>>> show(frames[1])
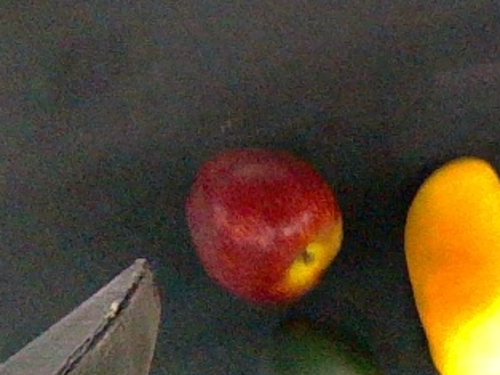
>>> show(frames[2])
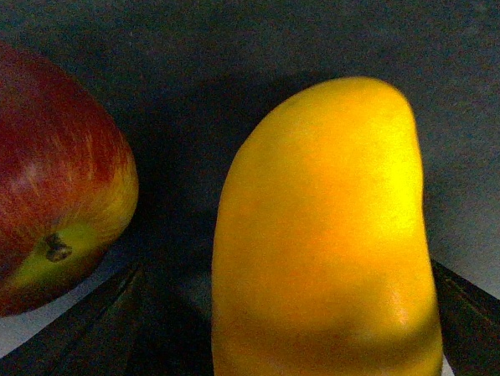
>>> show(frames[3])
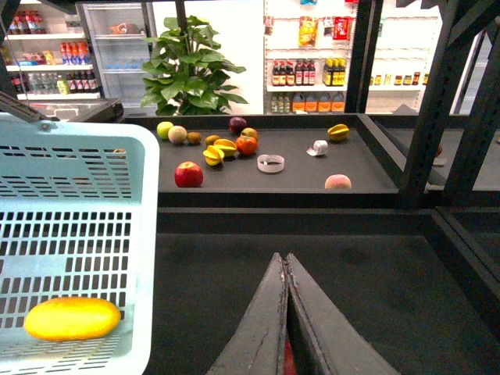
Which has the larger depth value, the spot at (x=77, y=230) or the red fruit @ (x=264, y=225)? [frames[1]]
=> The spot at (x=77, y=230).
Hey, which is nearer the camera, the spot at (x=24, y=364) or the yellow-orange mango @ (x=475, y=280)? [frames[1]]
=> The spot at (x=24, y=364).
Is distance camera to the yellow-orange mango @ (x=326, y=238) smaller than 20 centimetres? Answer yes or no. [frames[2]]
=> Yes.
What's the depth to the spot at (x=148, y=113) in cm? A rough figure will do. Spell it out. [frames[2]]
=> Thirteen centimetres.
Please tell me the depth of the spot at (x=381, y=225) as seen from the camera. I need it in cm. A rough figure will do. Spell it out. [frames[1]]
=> Thirty-two centimetres.
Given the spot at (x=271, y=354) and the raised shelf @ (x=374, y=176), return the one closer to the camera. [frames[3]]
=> The spot at (x=271, y=354).
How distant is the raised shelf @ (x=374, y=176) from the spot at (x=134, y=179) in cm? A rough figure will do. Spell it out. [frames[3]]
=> Eighty-four centimetres.
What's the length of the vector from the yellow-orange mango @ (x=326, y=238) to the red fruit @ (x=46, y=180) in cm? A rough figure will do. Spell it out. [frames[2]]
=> Seven centimetres.
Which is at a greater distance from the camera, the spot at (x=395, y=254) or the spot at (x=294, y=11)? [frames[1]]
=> The spot at (x=294, y=11).
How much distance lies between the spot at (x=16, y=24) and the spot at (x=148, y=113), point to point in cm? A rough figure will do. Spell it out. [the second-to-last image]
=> Seven centimetres.
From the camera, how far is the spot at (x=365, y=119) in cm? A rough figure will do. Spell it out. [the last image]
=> One hundred thirty-nine centimetres.
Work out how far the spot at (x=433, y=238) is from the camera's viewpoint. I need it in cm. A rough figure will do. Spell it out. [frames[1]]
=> Twenty-seven centimetres.
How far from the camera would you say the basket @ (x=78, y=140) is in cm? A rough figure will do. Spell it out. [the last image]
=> Thirty-seven centimetres.
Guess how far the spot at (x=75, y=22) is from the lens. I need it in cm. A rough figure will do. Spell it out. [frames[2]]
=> Fourteen centimetres.
